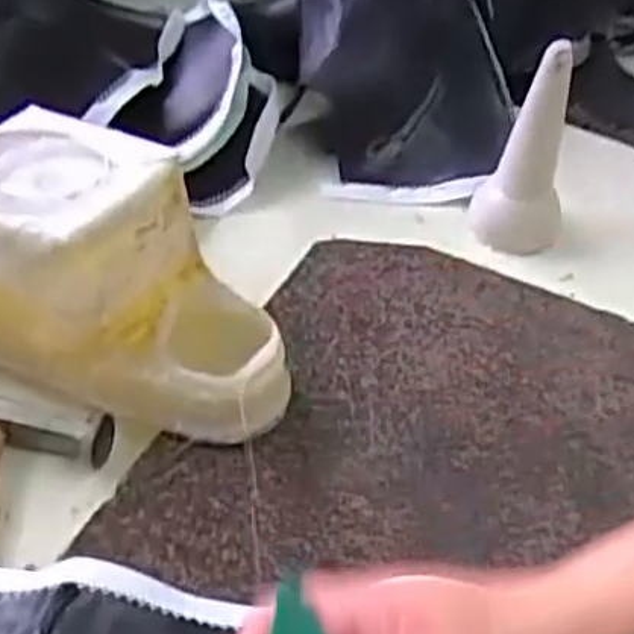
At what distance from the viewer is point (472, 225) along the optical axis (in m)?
0.727

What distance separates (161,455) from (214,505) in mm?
46

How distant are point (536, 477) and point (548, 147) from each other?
10.13 inches

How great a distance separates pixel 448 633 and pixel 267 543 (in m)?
0.189

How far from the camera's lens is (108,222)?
1.614 feet

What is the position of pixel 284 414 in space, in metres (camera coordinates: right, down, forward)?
(-0.019, 0.059, 0.547)

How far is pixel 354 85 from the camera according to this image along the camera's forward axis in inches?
30.08

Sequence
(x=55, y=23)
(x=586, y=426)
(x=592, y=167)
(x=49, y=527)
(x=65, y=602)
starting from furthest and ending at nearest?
(x=592, y=167) → (x=55, y=23) → (x=586, y=426) → (x=49, y=527) → (x=65, y=602)

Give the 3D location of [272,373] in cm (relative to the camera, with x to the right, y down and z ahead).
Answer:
(-2.5, 3.3, 52.4)

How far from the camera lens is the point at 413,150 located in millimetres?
771

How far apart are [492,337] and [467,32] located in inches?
12.43

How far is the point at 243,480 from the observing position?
1.679 ft

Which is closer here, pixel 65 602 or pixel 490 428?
pixel 65 602

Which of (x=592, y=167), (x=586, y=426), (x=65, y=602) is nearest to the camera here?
(x=65, y=602)

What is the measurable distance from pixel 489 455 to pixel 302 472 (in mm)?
112

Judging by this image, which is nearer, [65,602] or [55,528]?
[65,602]

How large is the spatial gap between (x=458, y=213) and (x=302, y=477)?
0.307m

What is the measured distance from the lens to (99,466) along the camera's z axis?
1.726ft

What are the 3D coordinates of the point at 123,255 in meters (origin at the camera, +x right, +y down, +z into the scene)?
(-0.105, -0.033, 0.512)

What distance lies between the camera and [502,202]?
691 mm

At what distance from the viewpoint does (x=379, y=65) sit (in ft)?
2.572

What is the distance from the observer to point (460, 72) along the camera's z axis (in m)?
0.793

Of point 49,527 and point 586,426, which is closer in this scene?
point 49,527
